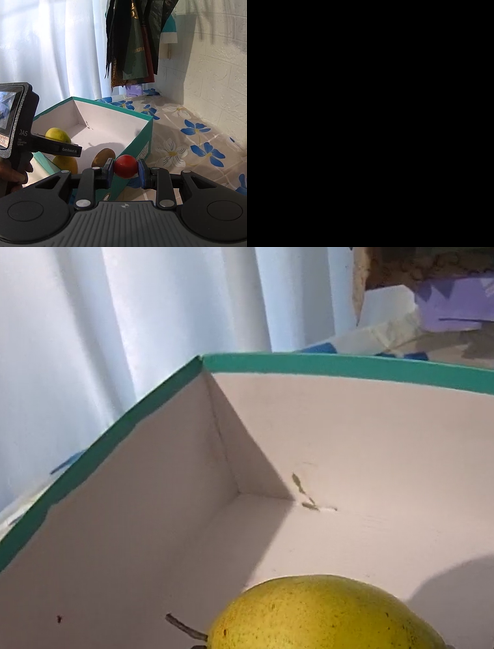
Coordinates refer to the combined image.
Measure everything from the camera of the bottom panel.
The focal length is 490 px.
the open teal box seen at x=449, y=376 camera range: 22.5 centimetres
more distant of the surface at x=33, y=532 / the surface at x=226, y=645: the surface at x=33, y=532
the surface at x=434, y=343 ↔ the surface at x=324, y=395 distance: 27.8 centimetres
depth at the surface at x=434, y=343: 48.7 centimetres
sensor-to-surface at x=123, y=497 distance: 25.2 centimetres
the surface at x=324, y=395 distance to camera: 27.1 centimetres
